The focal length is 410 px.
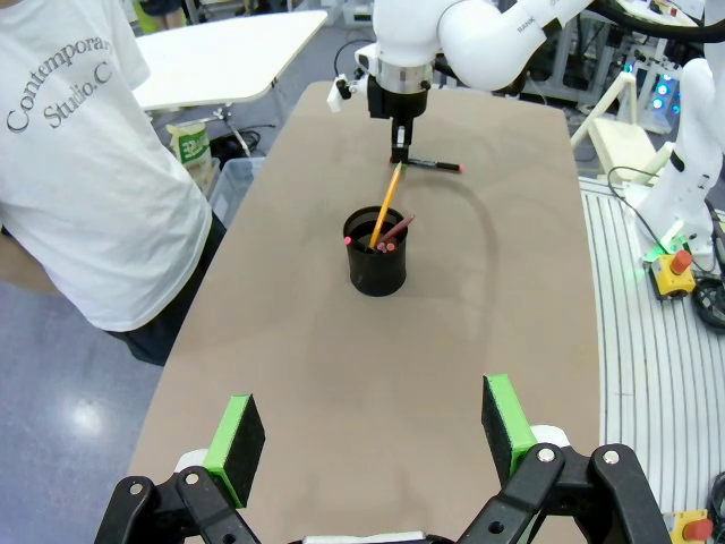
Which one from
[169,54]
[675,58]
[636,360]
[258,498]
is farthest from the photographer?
[675,58]

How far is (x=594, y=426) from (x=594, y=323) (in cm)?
15.6

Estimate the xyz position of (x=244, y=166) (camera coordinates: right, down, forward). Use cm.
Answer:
(-61.3, -58.1, 196.9)

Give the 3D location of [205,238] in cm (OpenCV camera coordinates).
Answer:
(-33.3, -8.8, 81.1)

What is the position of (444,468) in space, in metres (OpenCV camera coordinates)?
(0.095, 0.224, 0.450)

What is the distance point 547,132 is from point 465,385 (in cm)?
58.3

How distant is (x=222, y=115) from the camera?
2.162 metres

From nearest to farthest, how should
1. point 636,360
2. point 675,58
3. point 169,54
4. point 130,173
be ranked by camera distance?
1. point 130,173
2. point 636,360
3. point 169,54
4. point 675,58

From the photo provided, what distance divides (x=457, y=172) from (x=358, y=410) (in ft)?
1.487

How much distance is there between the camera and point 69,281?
1.936 feet

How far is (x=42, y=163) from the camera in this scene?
425mm

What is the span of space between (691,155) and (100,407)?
83.62 inches

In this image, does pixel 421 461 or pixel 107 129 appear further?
pixel 107 129

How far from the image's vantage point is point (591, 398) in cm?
47.8

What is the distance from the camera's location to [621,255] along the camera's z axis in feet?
2.500

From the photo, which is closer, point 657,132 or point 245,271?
point 245,271

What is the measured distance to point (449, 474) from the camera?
1.461 feet

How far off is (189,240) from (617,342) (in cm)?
83.9

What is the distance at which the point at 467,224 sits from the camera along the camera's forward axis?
64.6cm

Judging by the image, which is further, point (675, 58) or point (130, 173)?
point (675, 58)

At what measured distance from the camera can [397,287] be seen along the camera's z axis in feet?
1.912

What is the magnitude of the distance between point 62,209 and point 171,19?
8.245 feet

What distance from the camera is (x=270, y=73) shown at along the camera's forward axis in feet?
3.161
